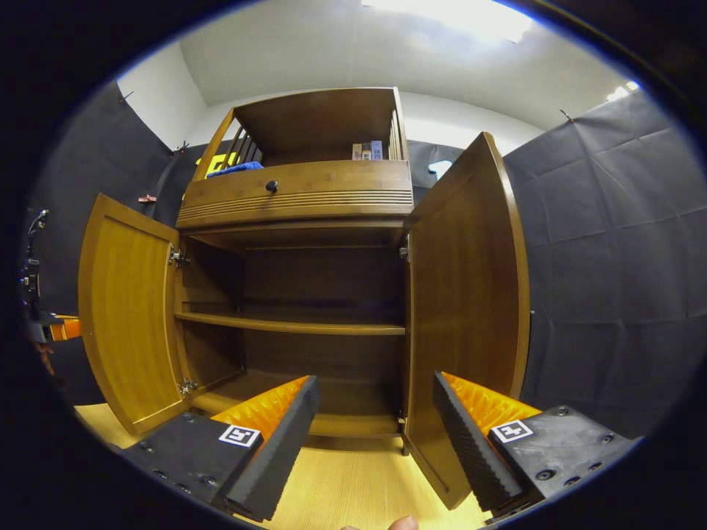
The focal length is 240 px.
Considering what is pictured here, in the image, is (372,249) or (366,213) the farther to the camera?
(372,249)

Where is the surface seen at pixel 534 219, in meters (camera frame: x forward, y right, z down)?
(0.846, 0.837, -0.249)

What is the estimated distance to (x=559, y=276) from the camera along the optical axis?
0.685m

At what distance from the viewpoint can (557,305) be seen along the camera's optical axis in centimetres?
67.0

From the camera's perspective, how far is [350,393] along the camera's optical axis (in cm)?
59.8

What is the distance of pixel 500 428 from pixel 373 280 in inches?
27.44

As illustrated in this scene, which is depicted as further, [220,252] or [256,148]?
[256,148]

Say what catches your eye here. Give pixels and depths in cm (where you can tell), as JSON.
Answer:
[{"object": "brown shoe cabinet", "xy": [300, 199], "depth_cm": 44.5}, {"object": "light wood floor", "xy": [355, 494]}]

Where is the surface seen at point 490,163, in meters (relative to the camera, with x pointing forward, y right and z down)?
(0.157, 0.113, -0.098)

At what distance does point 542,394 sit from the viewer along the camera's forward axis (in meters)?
0.611

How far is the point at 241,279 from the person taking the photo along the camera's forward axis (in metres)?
0.747

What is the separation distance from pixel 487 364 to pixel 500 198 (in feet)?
0.504

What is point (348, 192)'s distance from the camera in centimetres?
44.3

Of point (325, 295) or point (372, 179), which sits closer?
point (372, 179)

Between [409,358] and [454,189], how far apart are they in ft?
1.046

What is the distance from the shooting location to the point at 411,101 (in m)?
1.575

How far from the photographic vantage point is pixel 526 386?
714 millimetres

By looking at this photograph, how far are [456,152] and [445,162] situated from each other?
0.581 ft
